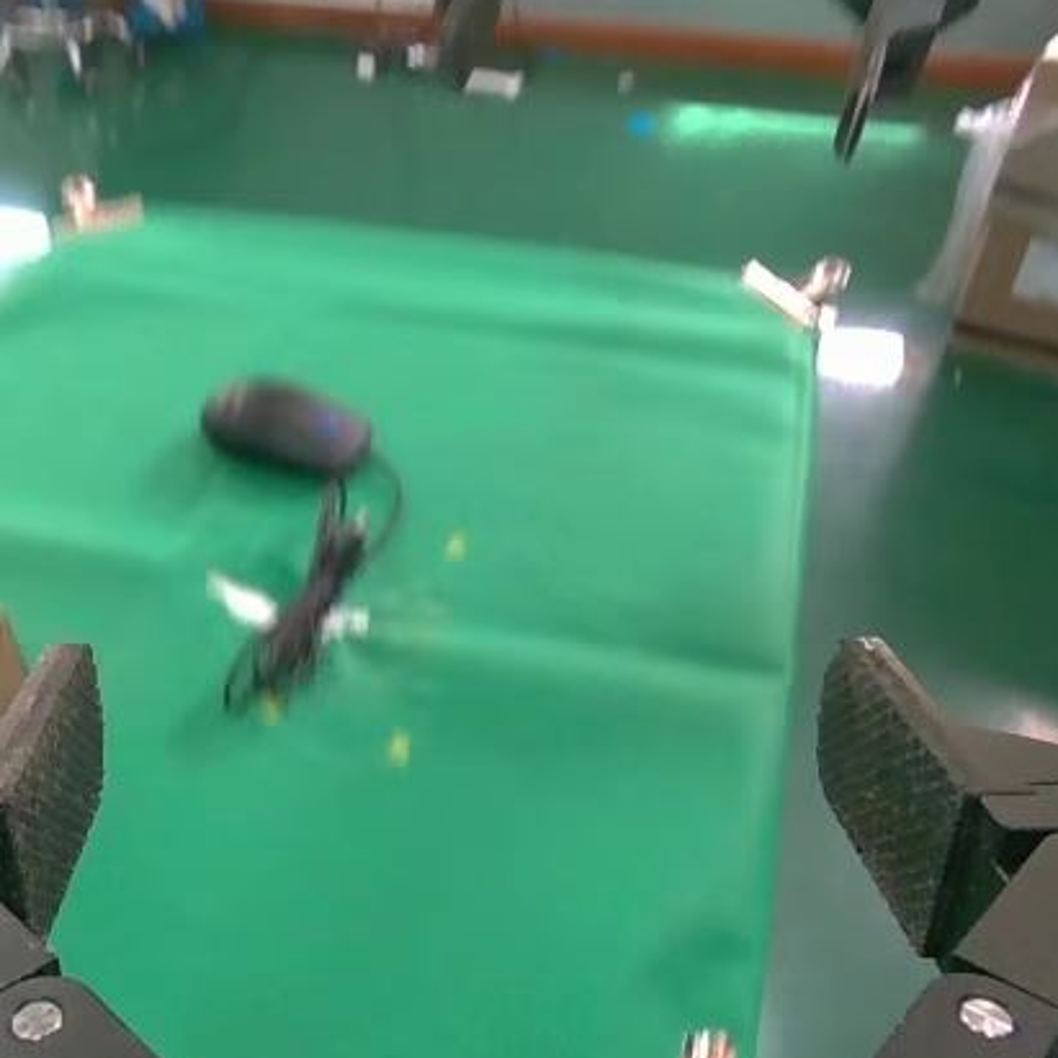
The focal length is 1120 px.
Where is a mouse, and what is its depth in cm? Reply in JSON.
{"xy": [274, 420], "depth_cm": 66.7}
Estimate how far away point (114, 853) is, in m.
0.501
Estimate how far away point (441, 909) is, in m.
0.479
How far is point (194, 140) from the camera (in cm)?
293.5
